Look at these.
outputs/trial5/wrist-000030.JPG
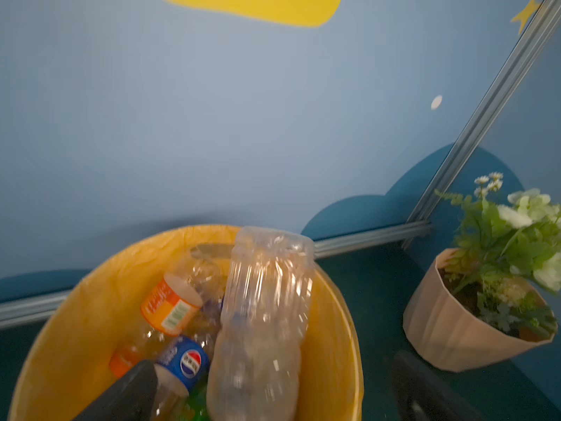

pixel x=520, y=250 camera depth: 410 millimeters
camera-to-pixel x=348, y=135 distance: 475 millimeters
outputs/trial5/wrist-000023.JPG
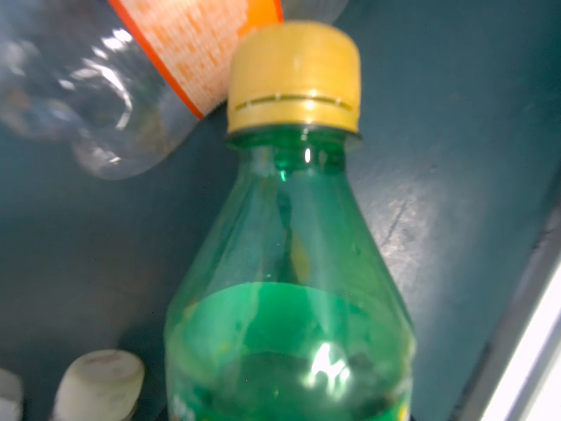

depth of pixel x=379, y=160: 116 millimeters
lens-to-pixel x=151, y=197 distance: 121 millimeters
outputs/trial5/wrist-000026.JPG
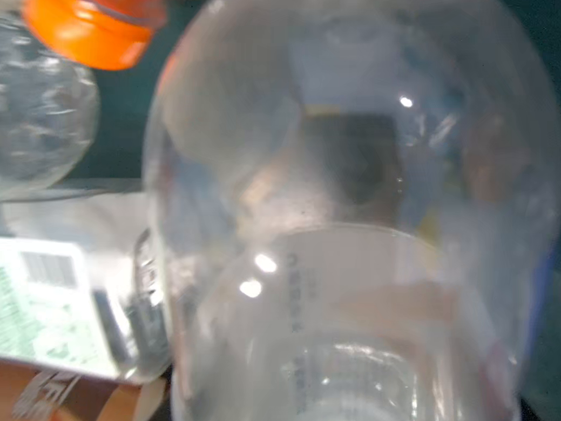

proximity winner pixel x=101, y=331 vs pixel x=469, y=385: pixel x=469, y=385
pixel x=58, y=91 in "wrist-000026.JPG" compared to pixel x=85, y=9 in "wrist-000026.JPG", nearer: pixel x=85, y=9 in "wrist-000026.JPG"
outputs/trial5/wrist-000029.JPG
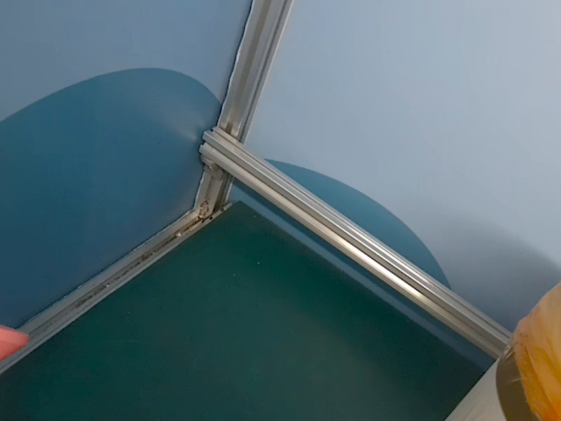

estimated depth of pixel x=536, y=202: 515 millimeters
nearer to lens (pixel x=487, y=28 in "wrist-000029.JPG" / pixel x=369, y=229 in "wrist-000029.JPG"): pixel x=487, y=28 in "wrist-000029.JPG"
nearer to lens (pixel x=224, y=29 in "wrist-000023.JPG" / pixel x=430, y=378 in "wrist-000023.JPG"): pixel x=224, y=29 in "wrist-000023.JPG"
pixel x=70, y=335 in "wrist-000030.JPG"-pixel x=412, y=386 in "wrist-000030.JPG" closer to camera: pixel x=412, y=386 in "wrist-000030.JPG"
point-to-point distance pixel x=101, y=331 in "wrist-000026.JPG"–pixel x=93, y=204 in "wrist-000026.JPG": 41 millimeters
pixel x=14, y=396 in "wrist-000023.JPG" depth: 117 millimeters
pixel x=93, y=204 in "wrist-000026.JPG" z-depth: 136 millimeters
